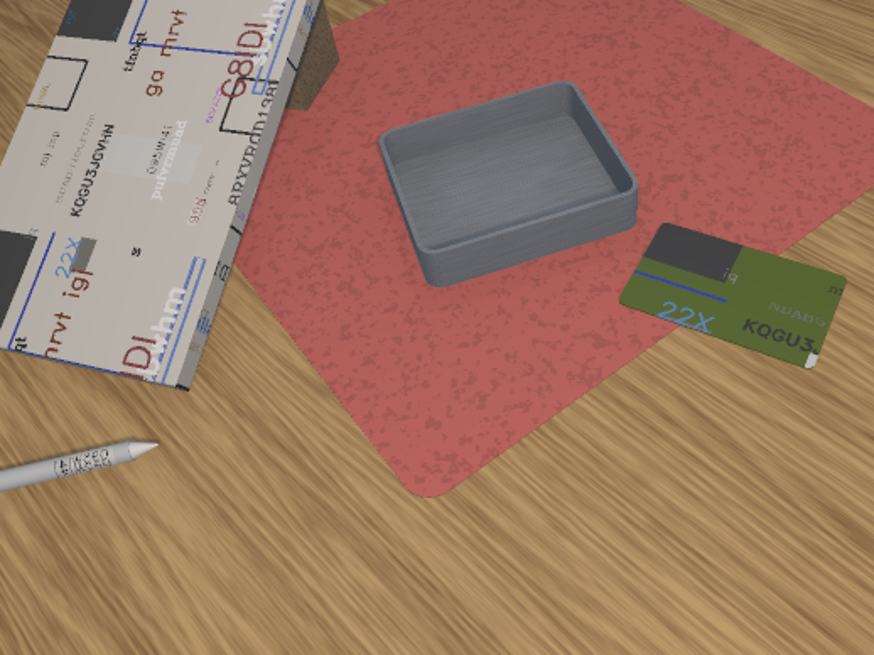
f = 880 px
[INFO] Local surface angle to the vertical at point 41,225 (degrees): 69
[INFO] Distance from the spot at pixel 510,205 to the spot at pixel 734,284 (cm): 11.4
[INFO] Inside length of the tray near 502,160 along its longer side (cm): 10.1
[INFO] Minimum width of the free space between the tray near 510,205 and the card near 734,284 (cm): 1.1
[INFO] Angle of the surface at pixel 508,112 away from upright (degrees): 0
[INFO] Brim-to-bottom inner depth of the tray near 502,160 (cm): 2.1
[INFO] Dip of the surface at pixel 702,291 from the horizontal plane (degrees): 0
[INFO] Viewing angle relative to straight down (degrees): 38
